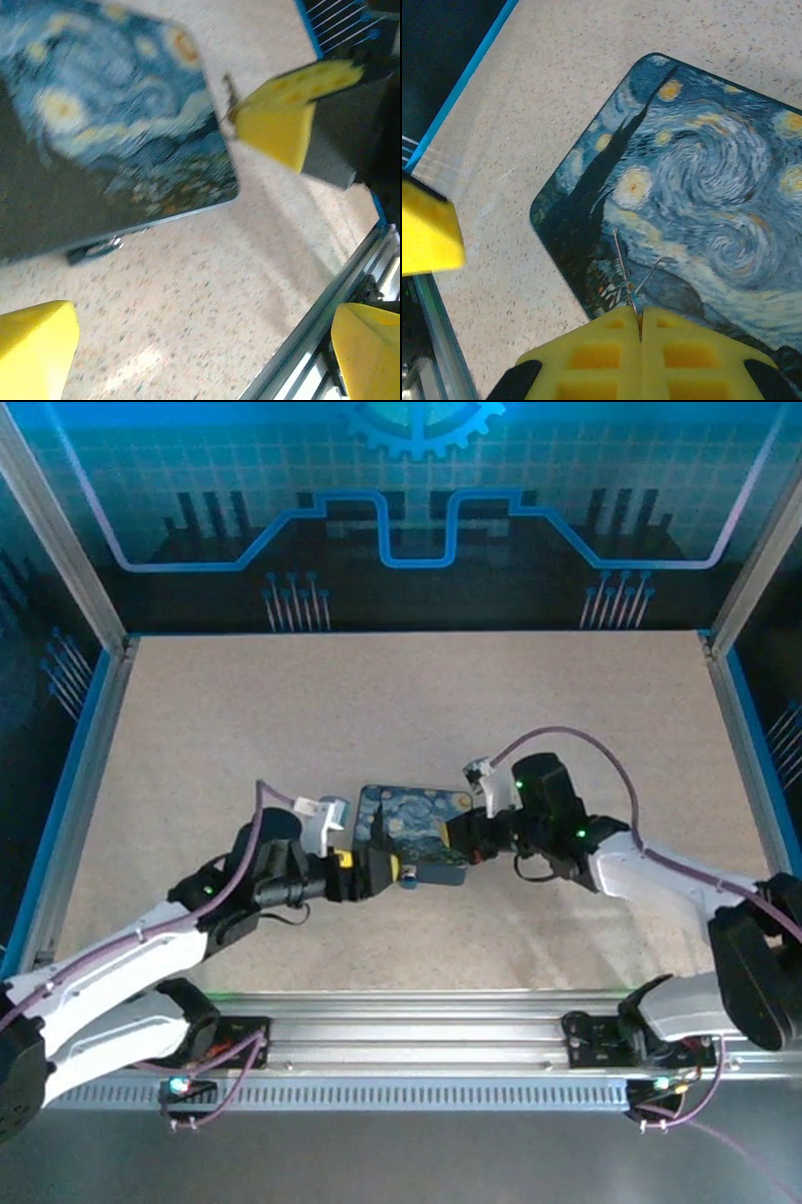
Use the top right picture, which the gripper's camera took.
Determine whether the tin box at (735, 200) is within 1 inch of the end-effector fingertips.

No.

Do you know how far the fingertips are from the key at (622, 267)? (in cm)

6.0 centimeters.

